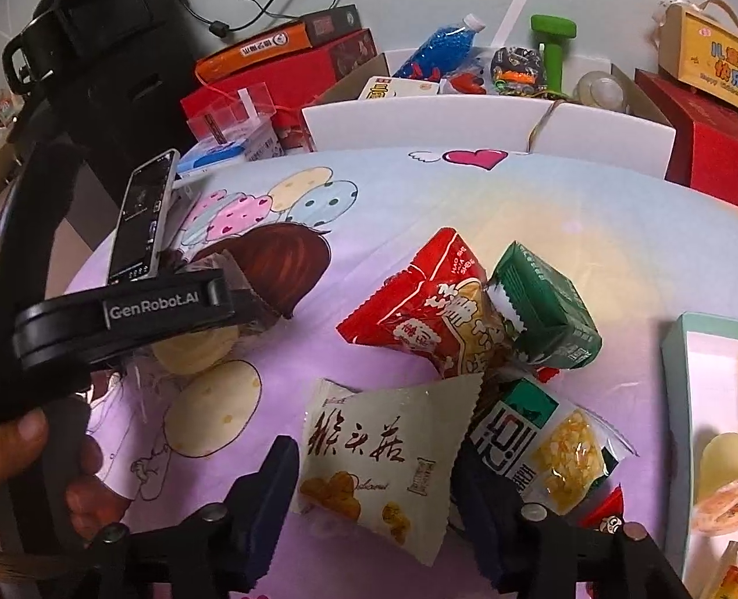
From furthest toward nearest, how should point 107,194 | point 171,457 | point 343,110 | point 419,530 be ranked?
point 107,194 > point 343,110 > point 171,457 > point 419,530

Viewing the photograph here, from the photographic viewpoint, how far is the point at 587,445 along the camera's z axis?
10.4 cm

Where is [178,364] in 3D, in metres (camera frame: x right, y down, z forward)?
(-0.108, 0.034, 0.180)

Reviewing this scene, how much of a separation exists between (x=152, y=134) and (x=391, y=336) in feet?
2.046

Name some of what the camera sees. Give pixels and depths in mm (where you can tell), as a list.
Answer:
- white box wall (480, 121): 314 mm
- green carton (544, 301): 116 mm
- pale green tray (677, 382)
- red packet (421, 312): 141 mm
- green-and-clear packet (544, 440)

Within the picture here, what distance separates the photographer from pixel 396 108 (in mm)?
338

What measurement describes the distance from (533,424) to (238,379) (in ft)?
0.508

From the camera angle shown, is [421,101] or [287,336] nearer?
[287,336]

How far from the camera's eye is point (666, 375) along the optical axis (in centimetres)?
13.1

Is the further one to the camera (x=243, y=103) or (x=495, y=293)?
(x=243, y=103)

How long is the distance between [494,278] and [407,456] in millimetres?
76

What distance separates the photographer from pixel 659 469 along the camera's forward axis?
108 millimetres

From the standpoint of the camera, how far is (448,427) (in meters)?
0.103

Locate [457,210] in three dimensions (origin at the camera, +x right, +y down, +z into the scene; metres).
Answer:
(0.062, -0.064, 0.243)

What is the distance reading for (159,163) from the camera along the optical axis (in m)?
0.332

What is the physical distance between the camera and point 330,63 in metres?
0.425

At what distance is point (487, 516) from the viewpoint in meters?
0.069

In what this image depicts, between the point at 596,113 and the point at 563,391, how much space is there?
28.0cm
